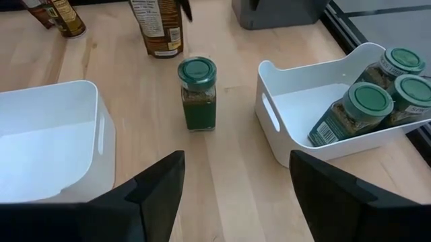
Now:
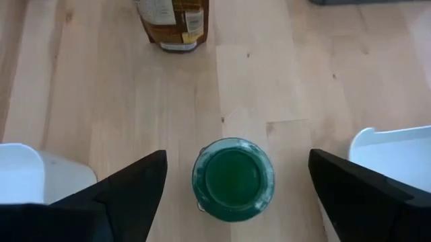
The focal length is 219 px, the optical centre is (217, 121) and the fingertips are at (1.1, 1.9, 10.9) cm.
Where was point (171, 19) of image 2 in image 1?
[161, 32]
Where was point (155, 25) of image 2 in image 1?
[152, 37]
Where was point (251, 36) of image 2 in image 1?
[210, 47]
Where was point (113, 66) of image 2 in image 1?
[124, 68]
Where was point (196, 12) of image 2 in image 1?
[175, 27]
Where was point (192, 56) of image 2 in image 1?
[175, 59]
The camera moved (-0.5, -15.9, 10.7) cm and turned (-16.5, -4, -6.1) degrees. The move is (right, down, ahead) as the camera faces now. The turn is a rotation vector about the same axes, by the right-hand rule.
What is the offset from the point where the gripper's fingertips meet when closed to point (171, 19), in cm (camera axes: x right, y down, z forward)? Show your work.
Match in image 1: (161, 32)
Lens distortion: small
Corrected for the turn = (161, 32) rotated by (16.5, 4, 6.1) degrees = (183, -58)
Disparity in y = -58 - 19 = -77 px
Pixels from centre = -58 - 121 = -179 px
Depth = (focal length × move down - pixels from centre × move ahead) / disparity = (219 × (-15.9) - (-179) × 10.7) / (-77) = (-3482.1 - (-1915.3)) / (-77) = -1566.8 / (-77) = 20.3 cm
Right of the camera = (x - centre x) × depth / focal length = (171 - 217) × 20.3 / 219 = -4.3 cm
Down from the camera = (y - centre y) × depth / focal length = (19 - 121) × 20.3 / 219 = -9.5 cm
From the fingertips = (right, down, depth) - fingertips = (-4.3, -9.5, 20.3) - (1.1, 1.9, 10.9) = (-5.4, -11.4, 9.4) cm
Between the fingers? no
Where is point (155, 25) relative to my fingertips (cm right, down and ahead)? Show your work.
Match in image 1: (152, 37)
Lens distortion: small
Corrected for the turn = (152, 37) rotated by (16.5, 4, 6.1) degrees = (173, -52)
Disparity in y = -52 - 25 = -77 px
Pixels from centre = -52 - 121 = -173 px
Depth = (focal length × move down - pixels from centre × move ahead) / disparity = (219 × (-15.9) - (-173) × 10.7) / (-77) = (-3482.1 - (-1851.1)) / (-77) = -1631 / (-77) = 21.2 cm
Right of the camera = (x - centre x) × depth / focal length = (155 - 217) × 21.2 / 219 = -6.0 cm
Down from the camera = (y - centre y) × depth / focal length = (25 - 121) × 21.2 / 219 = -9.3 cm
From the fingertips = (right, down, depth) - fingertips = (-6.0, -9.3, 21.2) - (1.1, 1.9, 10.9) = (-7.1, -11.2, 10.3) cm
Between the fingers? no
